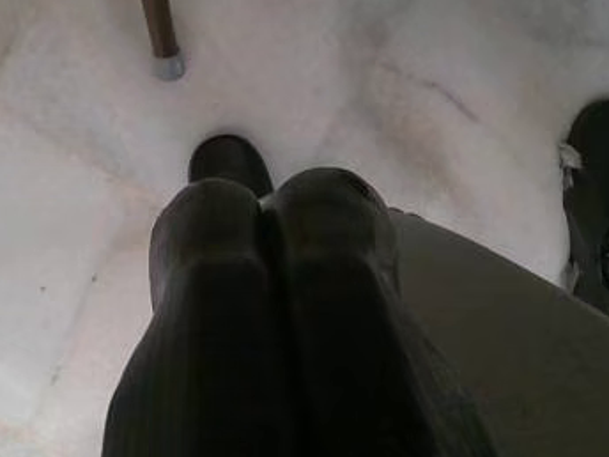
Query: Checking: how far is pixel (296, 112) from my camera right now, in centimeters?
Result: around 60.4 cm
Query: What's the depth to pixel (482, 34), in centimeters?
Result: around 61.9 cm
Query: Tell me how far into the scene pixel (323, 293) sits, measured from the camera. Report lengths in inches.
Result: around 2.8 in
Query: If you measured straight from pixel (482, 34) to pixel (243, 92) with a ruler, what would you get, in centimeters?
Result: around 20.6 cm
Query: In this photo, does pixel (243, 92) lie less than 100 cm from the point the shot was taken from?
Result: yes
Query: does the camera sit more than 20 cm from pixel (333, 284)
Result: no
